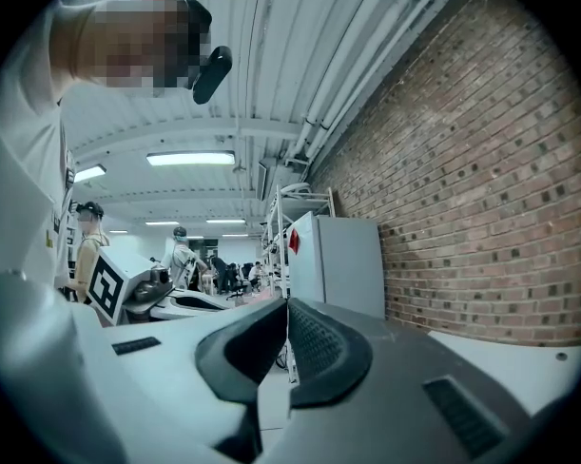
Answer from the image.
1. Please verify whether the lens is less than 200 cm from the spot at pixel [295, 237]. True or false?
true
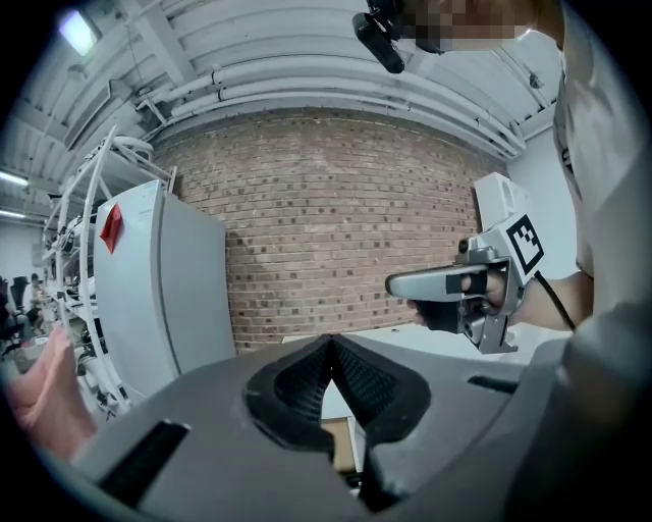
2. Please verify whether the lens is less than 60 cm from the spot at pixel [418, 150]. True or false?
false
